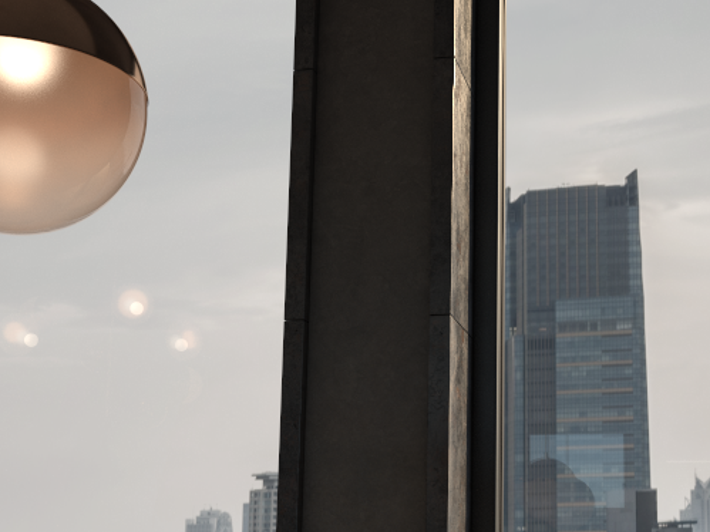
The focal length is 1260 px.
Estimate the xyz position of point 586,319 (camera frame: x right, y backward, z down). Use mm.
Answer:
(545, -2937, 125)

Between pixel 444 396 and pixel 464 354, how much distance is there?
0.20m

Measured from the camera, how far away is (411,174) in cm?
286

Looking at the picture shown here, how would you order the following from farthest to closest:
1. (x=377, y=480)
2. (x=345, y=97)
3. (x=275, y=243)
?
(x=275, y=243) > (x=345, y=97) > (x=377, y=480)

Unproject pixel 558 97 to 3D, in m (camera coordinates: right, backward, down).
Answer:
(0.50, -3.10, -0.41)

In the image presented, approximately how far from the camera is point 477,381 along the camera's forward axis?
2.93 meters

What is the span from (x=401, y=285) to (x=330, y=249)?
0.19 m

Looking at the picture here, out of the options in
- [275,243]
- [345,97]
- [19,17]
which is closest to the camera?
[19,17]

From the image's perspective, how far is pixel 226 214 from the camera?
327 centimetres

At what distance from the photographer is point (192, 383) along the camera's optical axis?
3171 millimetres

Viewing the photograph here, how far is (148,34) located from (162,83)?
0.49 ft

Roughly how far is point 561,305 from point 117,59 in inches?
77.1

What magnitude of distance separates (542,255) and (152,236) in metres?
1.02

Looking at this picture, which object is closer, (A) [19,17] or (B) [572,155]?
(A) [19,17]

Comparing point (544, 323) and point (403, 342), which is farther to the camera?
point (544, 323)

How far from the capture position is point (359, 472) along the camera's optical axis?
2715 millimetres

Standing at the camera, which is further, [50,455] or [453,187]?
[50,455]

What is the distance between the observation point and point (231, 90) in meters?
3.36

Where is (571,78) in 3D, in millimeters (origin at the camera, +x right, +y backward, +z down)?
(529, -3107, -454)

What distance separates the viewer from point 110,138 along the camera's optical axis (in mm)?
1144

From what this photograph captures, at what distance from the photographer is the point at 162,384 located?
126 inches

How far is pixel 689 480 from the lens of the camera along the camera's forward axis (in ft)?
9.11

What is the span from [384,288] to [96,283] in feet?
2.96
